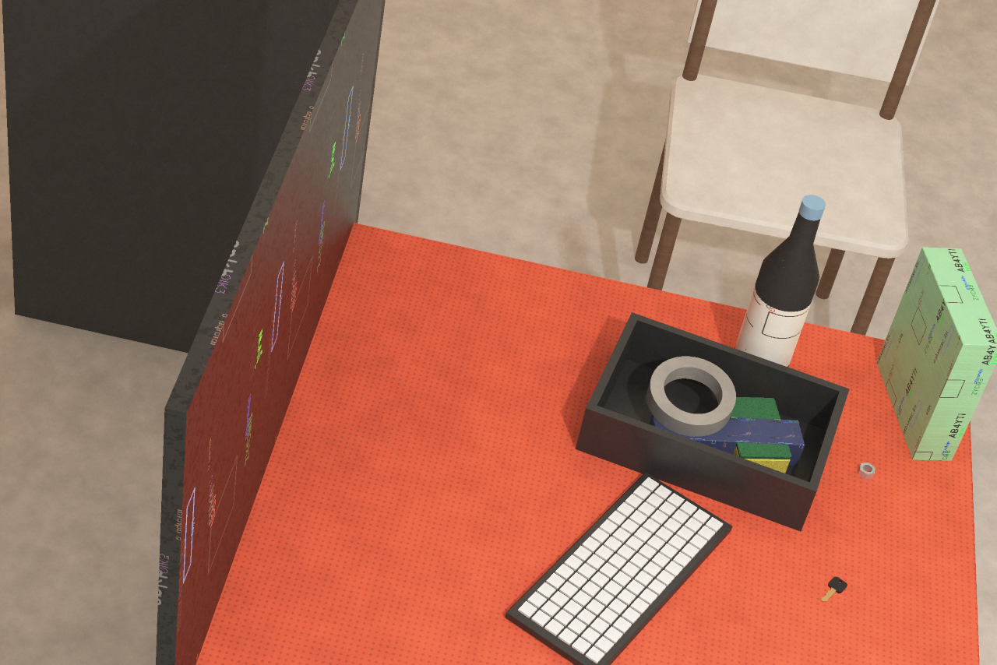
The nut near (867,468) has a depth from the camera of 2.40 meters.
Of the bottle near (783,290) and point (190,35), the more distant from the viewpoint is point (190,35).
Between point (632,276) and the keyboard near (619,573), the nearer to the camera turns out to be the keyboard near (619,573).
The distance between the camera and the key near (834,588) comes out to 2.24 meters.
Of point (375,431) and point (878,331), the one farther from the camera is point (878,331).
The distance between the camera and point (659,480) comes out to 2.32 meters.
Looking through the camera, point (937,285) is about 2.37 meters away.
